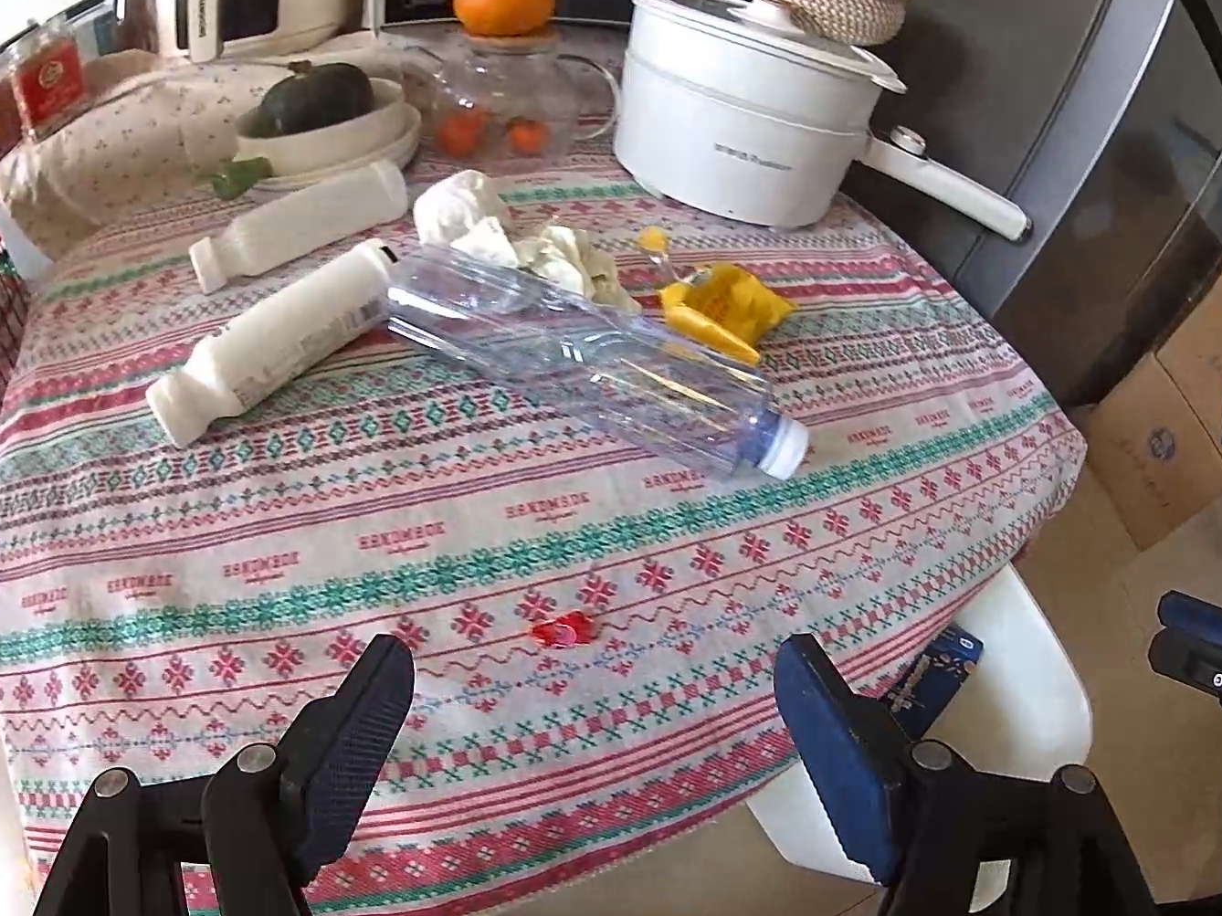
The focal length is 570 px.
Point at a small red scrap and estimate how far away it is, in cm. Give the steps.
Position in the image: (562, 629)
Edge pixels: (532, 638), (595, 623)
Size in the image = sqrt((595 - 532)^2 + (638 - 623)^2) = 65 px
True size: about 2.8 cm
Depth = focal length * true size / size in the image = 570 * 2.8 / 65 = 24.6 cm
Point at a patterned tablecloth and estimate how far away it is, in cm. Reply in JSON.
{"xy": [450, 519], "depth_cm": 26.6}
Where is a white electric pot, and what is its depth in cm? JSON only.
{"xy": [732, 125], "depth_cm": 35.6}
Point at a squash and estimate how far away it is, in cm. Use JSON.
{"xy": [321, 112], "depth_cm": 33.8}
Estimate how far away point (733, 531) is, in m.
0.288
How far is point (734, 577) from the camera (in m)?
0.273
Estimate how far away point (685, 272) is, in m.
0.400
